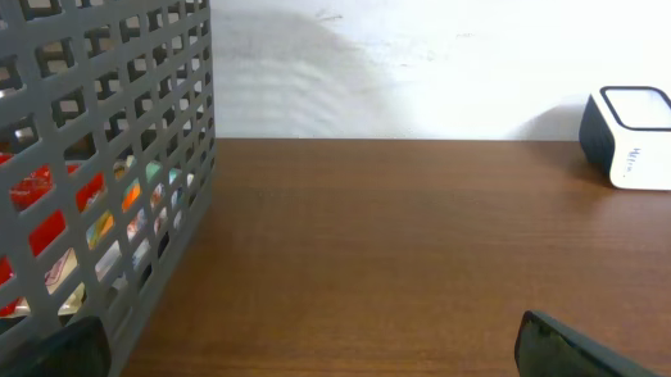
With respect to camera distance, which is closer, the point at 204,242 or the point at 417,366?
the point at 417,366

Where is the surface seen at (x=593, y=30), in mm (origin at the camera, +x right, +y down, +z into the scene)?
(332, -205, 550)

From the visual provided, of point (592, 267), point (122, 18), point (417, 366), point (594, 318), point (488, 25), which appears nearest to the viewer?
point (122, 18)

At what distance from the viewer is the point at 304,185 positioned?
508 mm

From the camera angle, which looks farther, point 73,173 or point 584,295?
point 584,295

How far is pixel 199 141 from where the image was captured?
394mm

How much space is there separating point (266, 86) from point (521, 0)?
1.172 feet

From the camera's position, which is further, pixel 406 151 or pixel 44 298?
pixel 406 151

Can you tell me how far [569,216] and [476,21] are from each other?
10.89 inches

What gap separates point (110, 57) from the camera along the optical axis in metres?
0.218

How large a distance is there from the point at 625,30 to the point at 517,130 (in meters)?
0.174

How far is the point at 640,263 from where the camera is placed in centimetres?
38.2

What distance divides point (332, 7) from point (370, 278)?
0.373 m

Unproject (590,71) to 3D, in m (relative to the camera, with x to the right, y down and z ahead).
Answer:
(0.344, -0.159, 0.576)

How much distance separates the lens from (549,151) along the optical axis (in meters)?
0.584

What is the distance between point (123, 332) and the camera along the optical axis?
0.873 ft

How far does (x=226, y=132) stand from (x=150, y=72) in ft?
1.263

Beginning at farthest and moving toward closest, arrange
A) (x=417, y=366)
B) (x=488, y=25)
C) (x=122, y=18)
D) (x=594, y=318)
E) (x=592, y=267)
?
(x=488, y=25) > (x=592, y=267) > (x=594, y=318) > (x=417, y=366) > (x=122, y=18)

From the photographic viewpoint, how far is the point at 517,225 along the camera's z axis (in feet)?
1.423

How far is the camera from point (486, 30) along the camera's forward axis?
55.8 cm

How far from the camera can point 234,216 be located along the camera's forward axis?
45.2 cm

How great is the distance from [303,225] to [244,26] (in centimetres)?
30.9

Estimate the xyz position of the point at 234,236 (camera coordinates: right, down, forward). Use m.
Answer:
(-0.103, 0.049, 0.419)
